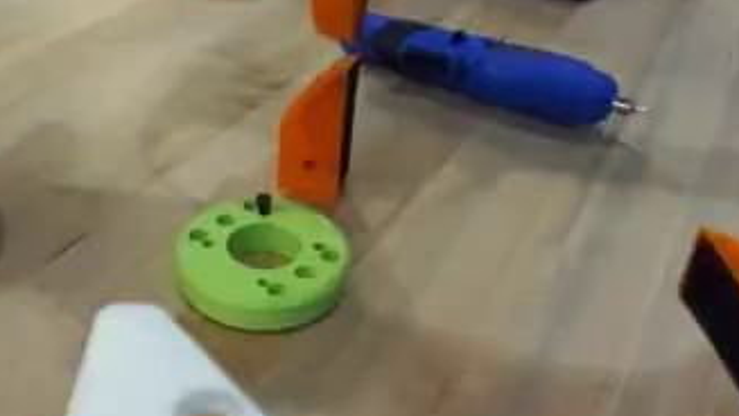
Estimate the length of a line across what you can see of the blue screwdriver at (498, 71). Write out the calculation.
Real size ≈ 4.3 cm
Edges: (490, 102), (506, 44)
Apparent size = sqrt((506 - 490)^2 + (102 - 44)^2) = 60 px
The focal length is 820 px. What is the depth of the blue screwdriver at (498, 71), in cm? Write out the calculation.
Distance = focal length * real size / apparent size = 820 * 4.3 / 60 = 58.8 cm
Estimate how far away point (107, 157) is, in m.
0.52
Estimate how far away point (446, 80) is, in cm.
59.8
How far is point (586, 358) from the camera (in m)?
0.40
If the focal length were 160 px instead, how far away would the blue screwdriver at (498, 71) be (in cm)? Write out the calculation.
Distance = focal length * real size / apparent size = 160 * 4.3 / 60 = 11.5 cm
